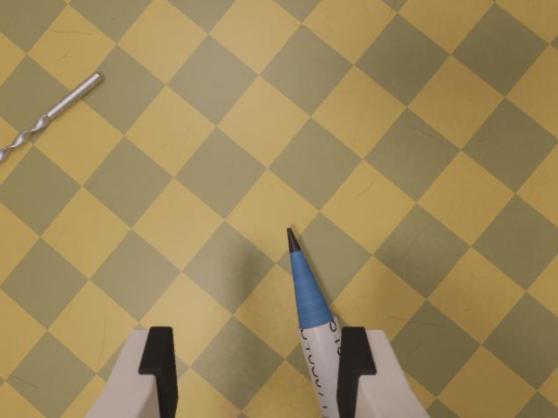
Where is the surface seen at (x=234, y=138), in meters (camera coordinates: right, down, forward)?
(-0.020, -0.032, 0.248)

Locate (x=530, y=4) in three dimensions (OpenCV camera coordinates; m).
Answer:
(0.110, -0.090, 0.249)

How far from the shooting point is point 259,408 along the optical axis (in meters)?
0.24

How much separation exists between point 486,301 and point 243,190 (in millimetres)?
116

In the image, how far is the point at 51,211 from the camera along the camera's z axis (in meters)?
0.25

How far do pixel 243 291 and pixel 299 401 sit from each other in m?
0.05

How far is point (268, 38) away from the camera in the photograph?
250 millimetres

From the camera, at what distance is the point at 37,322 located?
247mm

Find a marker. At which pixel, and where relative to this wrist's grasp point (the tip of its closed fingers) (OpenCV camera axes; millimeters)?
(316,331), offset (21, 9, 79)

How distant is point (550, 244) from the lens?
24.5cm

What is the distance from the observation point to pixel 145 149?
0.816 feet

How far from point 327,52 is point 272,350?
0.442ft

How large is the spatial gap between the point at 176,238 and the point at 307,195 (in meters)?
0.06

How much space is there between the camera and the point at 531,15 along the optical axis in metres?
0.25

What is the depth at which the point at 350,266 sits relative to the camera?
24.6 centimetres
